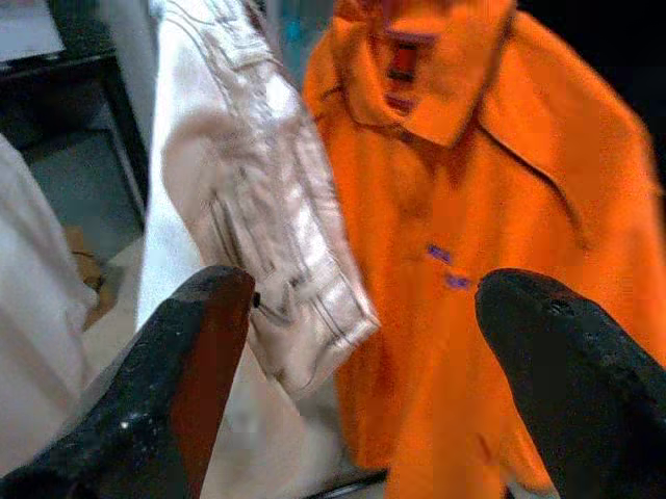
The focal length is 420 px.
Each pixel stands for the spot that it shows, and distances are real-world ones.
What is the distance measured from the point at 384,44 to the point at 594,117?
160 millimetres

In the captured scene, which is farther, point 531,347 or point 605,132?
point 605,132

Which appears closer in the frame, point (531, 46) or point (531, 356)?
point (531, 356)

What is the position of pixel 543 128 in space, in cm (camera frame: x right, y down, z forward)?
(12.7, -7.0, 25.4)

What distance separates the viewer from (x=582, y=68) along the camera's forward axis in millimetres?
239

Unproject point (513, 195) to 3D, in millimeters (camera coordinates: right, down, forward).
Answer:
(113, -30, 263)

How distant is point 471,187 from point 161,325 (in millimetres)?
252

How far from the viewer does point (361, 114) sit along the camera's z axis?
35.0 centimetres

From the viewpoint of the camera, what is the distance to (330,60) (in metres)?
0.354

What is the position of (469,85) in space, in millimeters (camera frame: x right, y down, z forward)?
(85, -99, 261)

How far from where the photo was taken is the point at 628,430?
0.058m

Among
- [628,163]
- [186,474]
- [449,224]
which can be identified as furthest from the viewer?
[449,224]

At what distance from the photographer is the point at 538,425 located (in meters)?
0.082

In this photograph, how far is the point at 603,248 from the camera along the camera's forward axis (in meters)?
0.236

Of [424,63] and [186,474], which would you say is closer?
[186,474]

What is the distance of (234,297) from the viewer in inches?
3.52

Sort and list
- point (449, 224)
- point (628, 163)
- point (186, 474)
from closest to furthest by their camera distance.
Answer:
point (186, 474) → point (628, 163) → point (449, 224)

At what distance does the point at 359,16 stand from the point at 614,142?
201mm

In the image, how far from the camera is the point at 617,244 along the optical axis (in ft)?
0.759

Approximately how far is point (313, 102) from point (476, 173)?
0.543ft

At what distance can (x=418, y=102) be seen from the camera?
0.941ft

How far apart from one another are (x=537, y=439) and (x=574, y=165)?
8.24 inches
